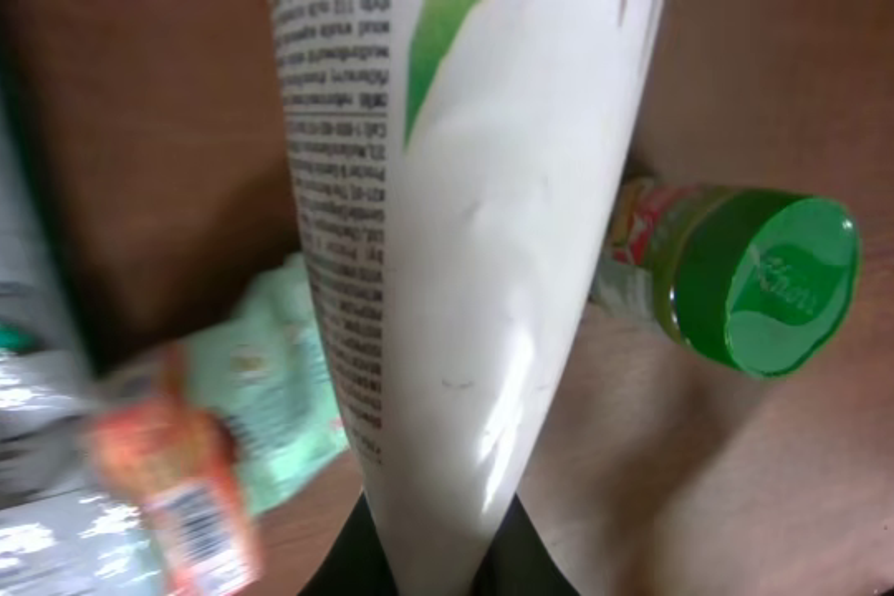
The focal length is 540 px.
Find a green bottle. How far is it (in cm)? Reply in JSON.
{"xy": [727, 265], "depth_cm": 17.8}
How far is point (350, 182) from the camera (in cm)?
5.9
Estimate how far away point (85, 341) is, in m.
0.179
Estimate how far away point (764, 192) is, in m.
0.189
